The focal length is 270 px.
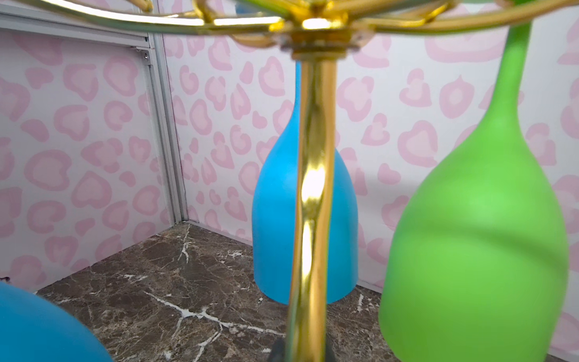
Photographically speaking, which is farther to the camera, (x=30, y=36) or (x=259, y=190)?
(x=30, y=36)

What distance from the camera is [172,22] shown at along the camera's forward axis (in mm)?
70

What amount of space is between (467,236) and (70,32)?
2.073 ft

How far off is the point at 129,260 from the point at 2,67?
349 millimetres

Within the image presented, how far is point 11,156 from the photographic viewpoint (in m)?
0.465

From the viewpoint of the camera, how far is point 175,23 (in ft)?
0.229

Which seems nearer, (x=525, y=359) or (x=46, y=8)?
(x=46, y=8)

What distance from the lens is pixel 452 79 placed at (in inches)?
14.18

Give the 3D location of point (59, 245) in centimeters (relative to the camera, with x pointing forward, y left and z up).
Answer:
(53.1, 45.1, -12.1)

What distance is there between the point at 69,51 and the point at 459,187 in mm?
653

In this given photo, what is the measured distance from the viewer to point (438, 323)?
120mm

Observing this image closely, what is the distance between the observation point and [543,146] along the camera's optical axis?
32.2cm

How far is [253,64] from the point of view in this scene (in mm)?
519

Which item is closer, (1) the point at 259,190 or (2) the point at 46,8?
(2) the point at 46,8

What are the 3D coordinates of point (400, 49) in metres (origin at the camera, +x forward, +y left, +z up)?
(0.387, -0.158, 0.173)

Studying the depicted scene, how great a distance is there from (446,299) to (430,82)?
13.29 inches

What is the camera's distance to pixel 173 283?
46.5 cm
